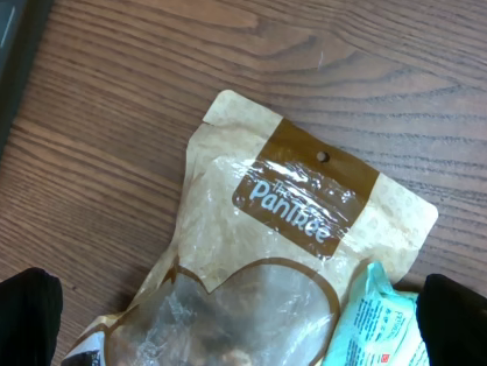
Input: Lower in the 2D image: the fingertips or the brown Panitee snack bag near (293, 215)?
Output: the fingertips
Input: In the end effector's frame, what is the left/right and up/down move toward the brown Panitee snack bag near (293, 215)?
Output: right: 35 mm and down: 57 mm
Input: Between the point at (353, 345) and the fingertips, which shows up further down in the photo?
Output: the point at (353, 345)
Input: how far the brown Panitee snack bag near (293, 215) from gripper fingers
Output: 134 mm
